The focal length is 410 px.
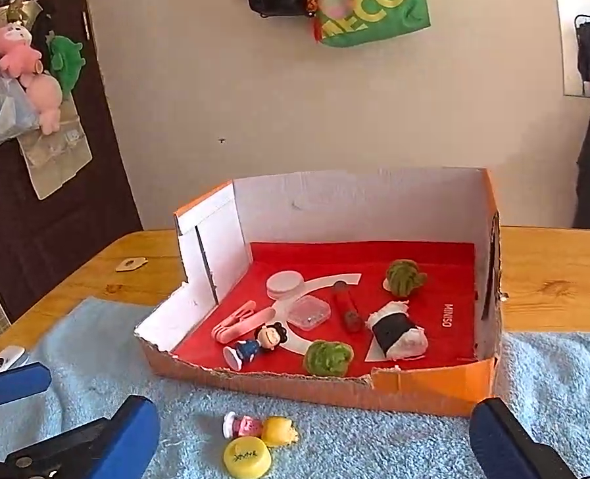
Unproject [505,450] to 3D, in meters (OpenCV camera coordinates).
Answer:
(0.050, 0.049, 0.077)

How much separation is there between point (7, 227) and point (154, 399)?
1232 millimetres

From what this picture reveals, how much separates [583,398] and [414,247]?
0.23 m

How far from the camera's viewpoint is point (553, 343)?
26.6 cm

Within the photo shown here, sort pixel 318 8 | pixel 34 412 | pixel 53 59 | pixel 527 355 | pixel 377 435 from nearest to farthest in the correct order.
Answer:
pixel 377 435
pixel 527 355
pixel 34 412
pixel 318 8
pixel 53 59

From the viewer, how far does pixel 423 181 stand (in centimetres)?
38.2

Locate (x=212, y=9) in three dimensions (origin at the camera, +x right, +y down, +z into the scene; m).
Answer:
(-0.300, -0.834, 1.272)

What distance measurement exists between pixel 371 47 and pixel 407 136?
0.32 m

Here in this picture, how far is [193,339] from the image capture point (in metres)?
0.36

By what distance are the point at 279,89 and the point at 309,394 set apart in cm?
125.4

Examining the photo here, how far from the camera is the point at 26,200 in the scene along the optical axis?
4.022ft

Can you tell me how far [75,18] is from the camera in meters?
1.35

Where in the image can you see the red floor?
(450, 310)

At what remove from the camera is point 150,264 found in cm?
57.3

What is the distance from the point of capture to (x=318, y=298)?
0.40 metres

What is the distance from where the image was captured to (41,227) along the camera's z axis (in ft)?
4.24

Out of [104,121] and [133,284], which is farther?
[104,121]

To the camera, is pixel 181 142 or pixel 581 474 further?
pixel 181 142
